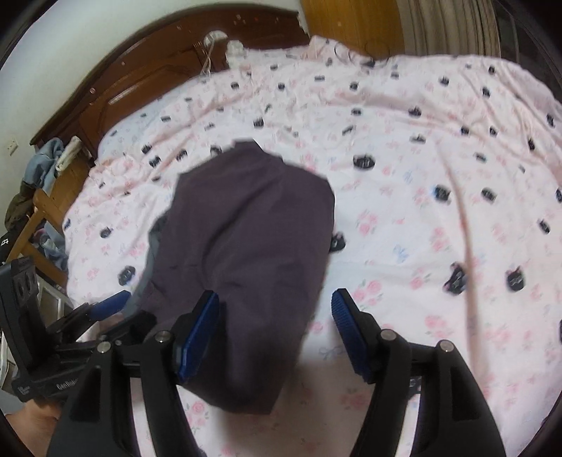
**Tell me how far into the scene the wooden headboard at (141, 77) sits, measured from the camera. [centimetres] Round it.**
About 68 centimeters

**Tell me how far into the scene the surface at (361, 171) sits, measured from the camera. [centimetres] Round it.**
About 27 centimeters

**Tell me how far into the scene the surface at (287, 260) sits, measured from the camera. [centimetres] Round it.**
About 13 centimeters

**Tell me how far into the scene the surface at (423, 242) sits, measured from the camera. [centimetres] Round it.**
About 18 centimeters

**Tell me how far into the scene the purple panel at (253, 246) sits, measured from the camera. [centimetres] Round it.**
About 13 centimeters

**Tell me how far into the scene the surface at (244, 312) sits, measured from the camera. [centimetres] Round it.**
About 12 centimeters

